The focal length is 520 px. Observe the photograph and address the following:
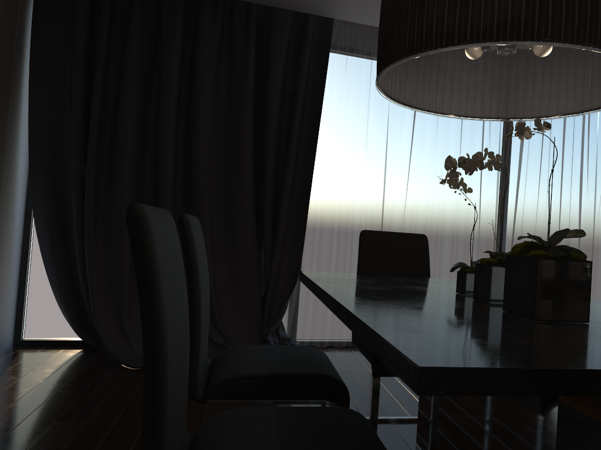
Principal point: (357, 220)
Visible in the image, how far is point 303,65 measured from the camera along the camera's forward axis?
3.92m

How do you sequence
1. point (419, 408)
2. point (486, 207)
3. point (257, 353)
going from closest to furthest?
point (257, 353)
point (419, 408)
point (486, 207)

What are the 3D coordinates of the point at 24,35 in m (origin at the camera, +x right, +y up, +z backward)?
(-2.14, 1.19, -3.33)

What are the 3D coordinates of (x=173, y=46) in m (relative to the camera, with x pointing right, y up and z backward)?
(-1.28, 1.21, -3.60)

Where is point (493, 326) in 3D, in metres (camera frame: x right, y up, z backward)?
(0.29, -0.23, -1.11)

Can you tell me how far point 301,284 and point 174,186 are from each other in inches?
48.8

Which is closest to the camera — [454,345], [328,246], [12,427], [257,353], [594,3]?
[454,345]

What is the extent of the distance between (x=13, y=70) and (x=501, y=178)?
12.4ft

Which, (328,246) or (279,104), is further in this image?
(328,246)

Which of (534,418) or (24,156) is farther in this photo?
(24,156)

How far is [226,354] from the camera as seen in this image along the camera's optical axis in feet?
6.07

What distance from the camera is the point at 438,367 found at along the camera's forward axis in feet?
2.34

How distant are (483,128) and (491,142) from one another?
0.58 feet

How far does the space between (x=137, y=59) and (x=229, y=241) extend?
142cm

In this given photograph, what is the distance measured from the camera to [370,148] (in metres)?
4.32

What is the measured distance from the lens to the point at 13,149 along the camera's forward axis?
3.29m

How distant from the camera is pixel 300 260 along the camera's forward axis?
396 cm

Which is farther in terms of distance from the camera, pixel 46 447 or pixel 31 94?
pixel 31 94

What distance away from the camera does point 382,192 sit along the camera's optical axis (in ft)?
14.3

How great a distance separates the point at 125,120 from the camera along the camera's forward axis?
3.51 metres

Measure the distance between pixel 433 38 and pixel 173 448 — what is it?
3.59 feet

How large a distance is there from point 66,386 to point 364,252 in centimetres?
180

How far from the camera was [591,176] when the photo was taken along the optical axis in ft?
16.5
